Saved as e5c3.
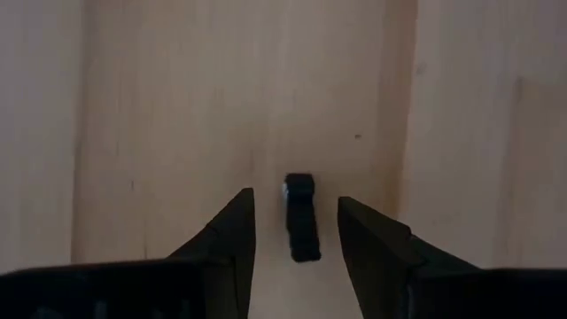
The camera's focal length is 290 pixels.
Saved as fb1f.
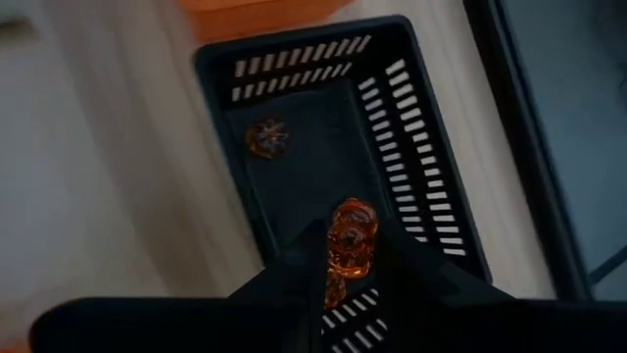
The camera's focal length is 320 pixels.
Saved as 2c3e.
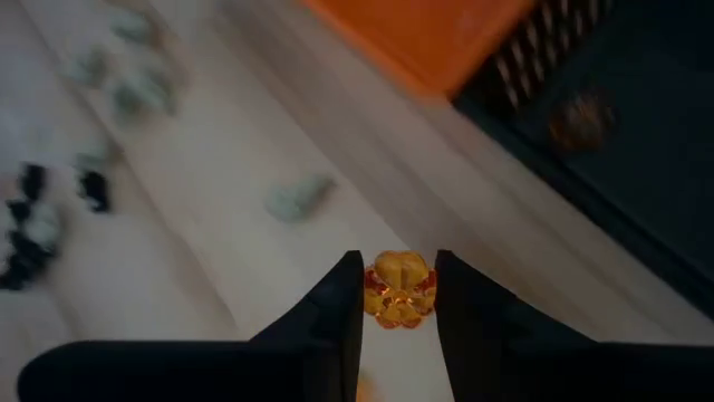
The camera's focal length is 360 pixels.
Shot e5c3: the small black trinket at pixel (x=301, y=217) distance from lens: 115 mm
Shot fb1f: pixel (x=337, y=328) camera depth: 169 mm
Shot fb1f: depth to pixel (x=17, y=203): 142 mm
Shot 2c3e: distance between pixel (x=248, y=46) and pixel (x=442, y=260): 191 mm
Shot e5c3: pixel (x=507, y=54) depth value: 127 mm
